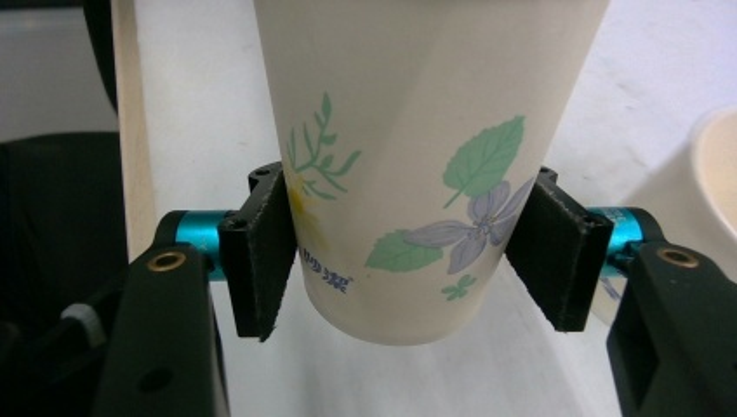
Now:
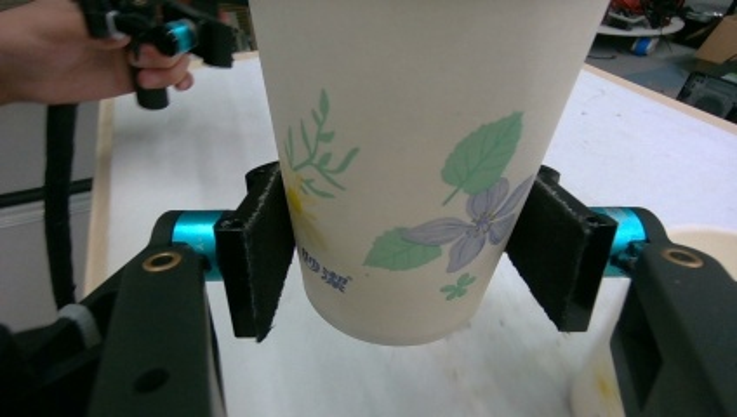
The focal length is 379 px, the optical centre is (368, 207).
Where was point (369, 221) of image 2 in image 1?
moved
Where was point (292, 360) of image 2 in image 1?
hidden
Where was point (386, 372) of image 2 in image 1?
hidden
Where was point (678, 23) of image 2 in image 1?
out of view
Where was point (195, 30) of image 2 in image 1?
out of view
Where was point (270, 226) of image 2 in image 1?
on the gripper
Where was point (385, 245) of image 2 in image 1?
moved
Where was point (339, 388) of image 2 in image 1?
hidden
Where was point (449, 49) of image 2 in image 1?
moved
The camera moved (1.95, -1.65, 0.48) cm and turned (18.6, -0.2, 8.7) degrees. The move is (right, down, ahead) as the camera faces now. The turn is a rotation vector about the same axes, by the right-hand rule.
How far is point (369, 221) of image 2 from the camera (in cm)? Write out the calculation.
Match in image 1: it moved, so can't triangulate
Estimated depth: about 7.1 cm
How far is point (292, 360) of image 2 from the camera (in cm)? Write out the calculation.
Match in image 1: hidden, so can't triangulate
Estimated depth: about 17.5 cm
